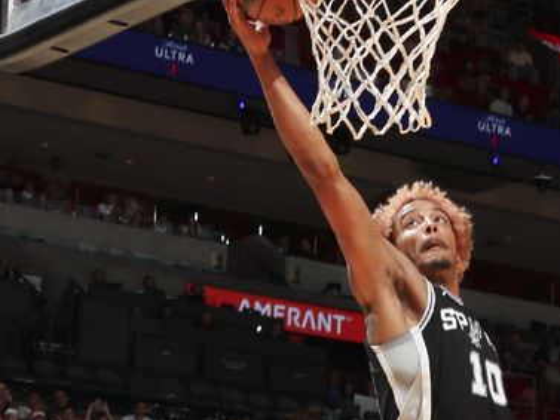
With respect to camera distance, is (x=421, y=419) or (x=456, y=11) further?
(x=456, y=11)

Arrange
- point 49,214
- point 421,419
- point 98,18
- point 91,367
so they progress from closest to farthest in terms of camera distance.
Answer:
point 421,419 → point 98,18 → point 91,367 → point 49,214

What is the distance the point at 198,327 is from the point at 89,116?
14.3 ft

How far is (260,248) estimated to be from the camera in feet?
76.2

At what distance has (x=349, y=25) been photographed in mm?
5476

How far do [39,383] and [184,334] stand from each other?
2097mm

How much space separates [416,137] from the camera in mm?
22705

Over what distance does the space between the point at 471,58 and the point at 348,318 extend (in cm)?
386

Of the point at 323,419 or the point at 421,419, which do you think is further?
the point at 323,419

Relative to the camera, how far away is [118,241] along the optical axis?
21916 millimetres

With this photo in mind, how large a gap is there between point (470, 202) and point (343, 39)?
64.6ft

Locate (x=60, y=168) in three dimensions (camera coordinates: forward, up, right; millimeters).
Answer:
(24158, 538, -2835)

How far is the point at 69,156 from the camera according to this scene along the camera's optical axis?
24.0 meters

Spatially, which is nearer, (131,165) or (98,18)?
(98,18)

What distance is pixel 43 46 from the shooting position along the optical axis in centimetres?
538

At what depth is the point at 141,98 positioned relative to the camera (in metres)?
22.4

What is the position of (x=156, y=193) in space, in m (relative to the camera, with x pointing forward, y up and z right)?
(25.12, 0.22, -1.66)

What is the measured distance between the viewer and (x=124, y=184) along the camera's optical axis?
2486 cm

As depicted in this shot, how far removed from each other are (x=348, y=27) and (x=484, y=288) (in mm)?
21866

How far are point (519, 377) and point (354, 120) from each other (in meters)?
4.48

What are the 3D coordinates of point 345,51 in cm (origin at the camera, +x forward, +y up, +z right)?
(542, 46, 19)

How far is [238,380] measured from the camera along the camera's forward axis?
19433 mm

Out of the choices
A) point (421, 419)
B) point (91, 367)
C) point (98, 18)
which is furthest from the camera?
point (91, 367)
